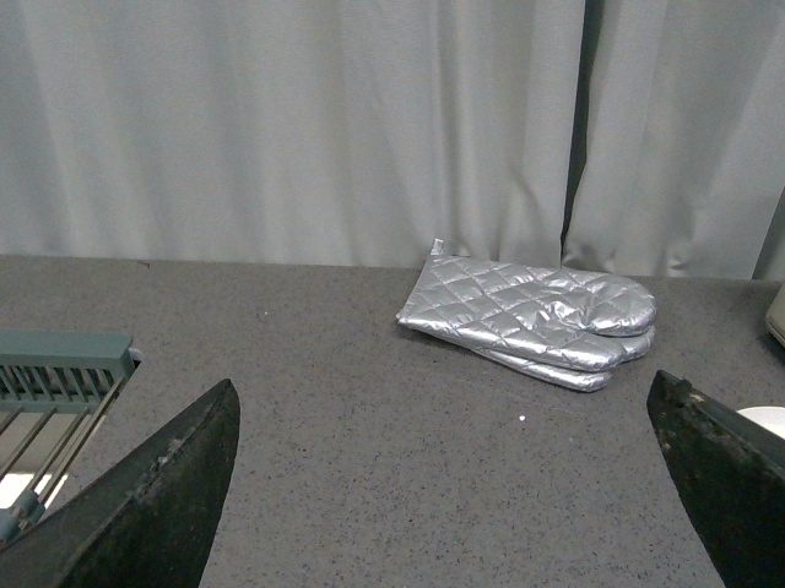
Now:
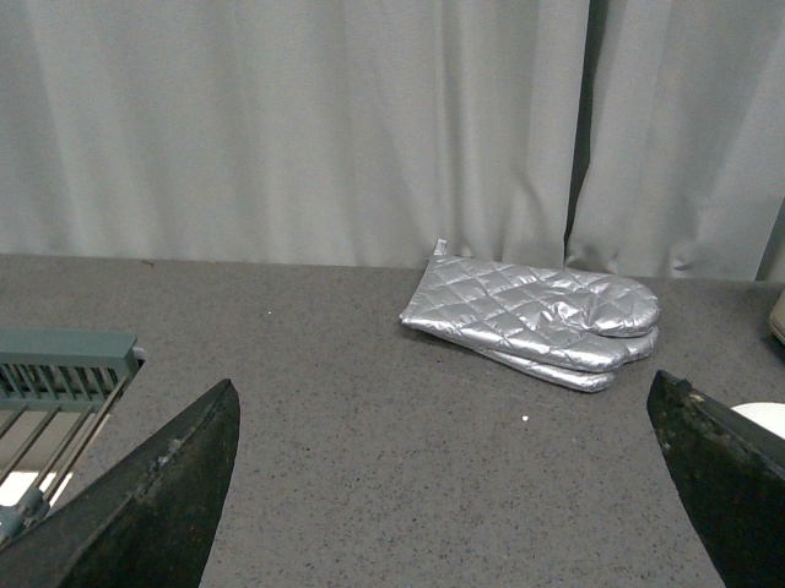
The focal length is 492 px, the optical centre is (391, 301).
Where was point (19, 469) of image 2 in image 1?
[14, 471]
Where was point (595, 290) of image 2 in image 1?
[592, 290]
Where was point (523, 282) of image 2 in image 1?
[519, 281]
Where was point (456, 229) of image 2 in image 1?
[453, 229]
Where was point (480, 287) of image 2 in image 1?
[476, 286]
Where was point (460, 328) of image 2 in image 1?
[457, 328]
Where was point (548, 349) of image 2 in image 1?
[545, 349]
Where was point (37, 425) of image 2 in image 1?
[32, 427]
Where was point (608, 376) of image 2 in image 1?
[605, 376]
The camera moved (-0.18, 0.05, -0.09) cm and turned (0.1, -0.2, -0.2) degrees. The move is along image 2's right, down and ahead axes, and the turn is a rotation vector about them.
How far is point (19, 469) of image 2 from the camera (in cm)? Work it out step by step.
Same point in image 1: (14, 471)
Lens distortion: small
Without the rotation = (14, 471) rotated by (-0.1, 0.2, 0.2) degrees = (16, 470)
Parallax in x = 16 - 19 = -3 px, too small to triangulate
Depth by eye: about 42.9 cm
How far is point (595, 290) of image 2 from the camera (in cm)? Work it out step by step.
Same point in image 1: (592, 290)
Lens distortion: small
Without the rotation = (592, 290) rotated by (-0.1, 0.2, 0.2) degrees = (594, 292)
Parallax in y = 292 - 290 = 2 px, too small to triangulate
Depth by eye: about 55.0 cm
